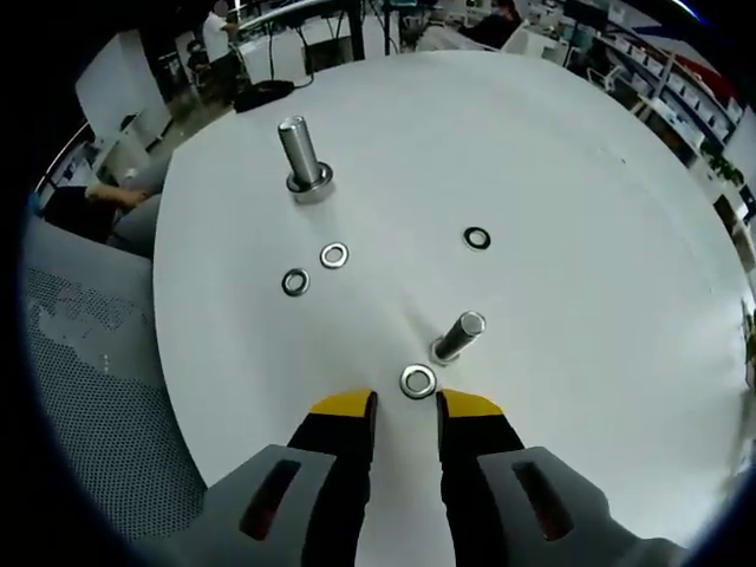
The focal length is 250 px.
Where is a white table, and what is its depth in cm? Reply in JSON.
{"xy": [568, 177], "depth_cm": 19.8}
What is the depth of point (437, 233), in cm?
16.5
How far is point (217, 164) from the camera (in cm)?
21.8
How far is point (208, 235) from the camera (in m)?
0.170
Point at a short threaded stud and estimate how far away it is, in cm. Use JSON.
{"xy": [458, 337], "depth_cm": 8.4}
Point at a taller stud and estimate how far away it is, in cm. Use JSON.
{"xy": [302, 151], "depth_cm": 14.0}
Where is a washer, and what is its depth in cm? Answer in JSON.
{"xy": [417, 380], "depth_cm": 12.6}
